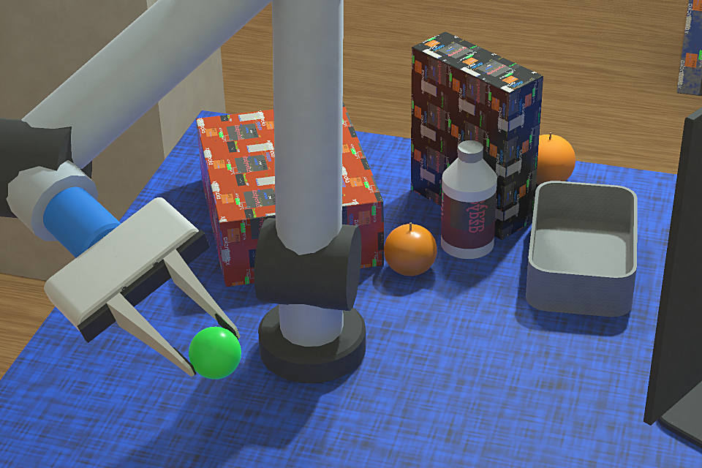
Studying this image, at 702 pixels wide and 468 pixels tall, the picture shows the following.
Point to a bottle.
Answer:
(469, 204)

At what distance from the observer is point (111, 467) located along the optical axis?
4.713ft

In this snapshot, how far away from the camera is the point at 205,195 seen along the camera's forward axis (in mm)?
1832

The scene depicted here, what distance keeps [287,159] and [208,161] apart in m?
0.33

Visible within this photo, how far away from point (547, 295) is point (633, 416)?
7.75 inches

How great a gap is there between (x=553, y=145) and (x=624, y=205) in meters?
0.13

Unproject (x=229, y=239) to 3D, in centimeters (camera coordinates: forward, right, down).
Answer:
(164.4, -14.3, 0.6)

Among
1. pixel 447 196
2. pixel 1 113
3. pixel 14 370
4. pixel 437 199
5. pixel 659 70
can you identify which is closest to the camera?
pixel 14 370

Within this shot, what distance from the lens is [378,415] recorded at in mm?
1493

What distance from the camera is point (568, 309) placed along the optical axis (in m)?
1.63

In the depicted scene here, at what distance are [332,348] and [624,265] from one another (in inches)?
15.77

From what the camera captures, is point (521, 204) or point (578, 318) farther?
point (521, 204)

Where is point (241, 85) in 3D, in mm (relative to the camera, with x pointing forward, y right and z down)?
(3994, -313, -424)

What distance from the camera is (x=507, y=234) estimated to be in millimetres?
1752

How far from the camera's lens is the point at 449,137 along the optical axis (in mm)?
1744

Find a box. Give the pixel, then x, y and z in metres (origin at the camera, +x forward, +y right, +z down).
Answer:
(481, 112), at (1.680, 0.157, -0.146)

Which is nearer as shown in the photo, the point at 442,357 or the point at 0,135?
the point at 0,135

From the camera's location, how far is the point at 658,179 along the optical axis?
1858 mm

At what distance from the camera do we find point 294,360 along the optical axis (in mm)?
1519
